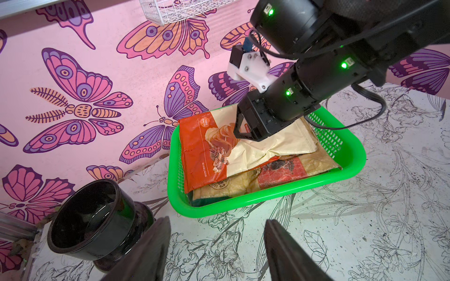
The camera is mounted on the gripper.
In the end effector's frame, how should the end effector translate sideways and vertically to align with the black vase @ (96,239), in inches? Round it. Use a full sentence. In the end effector's frame, pointing the fingers straight at the black vase @ (96,239) calls for a shift of 6 inches left and 4 inches down.
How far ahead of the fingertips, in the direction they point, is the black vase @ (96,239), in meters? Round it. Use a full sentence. Along the gripper's pointing direction, the black vase @ (96,239) lies ahead of the fingertips by 0.06 meters.
